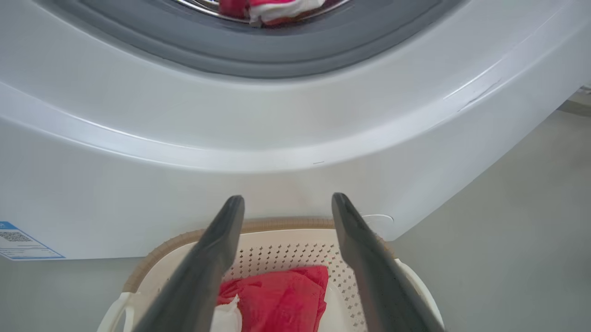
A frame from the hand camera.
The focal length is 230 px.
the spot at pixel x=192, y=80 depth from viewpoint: 0.157 m
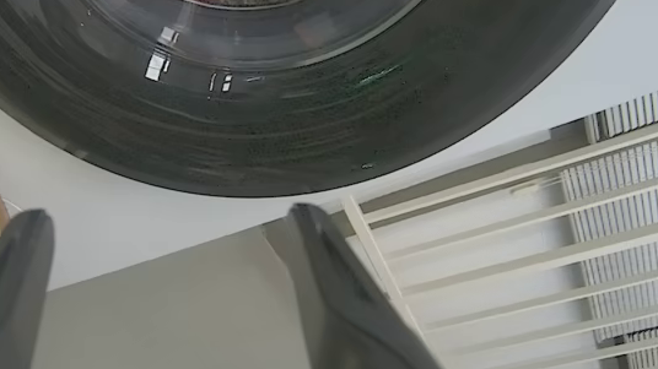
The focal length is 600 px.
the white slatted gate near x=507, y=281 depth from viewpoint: 2.010 m
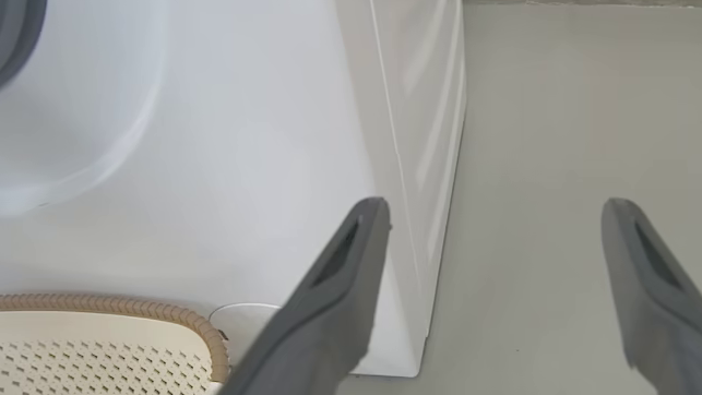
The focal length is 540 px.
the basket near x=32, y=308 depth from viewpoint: 0.486 m
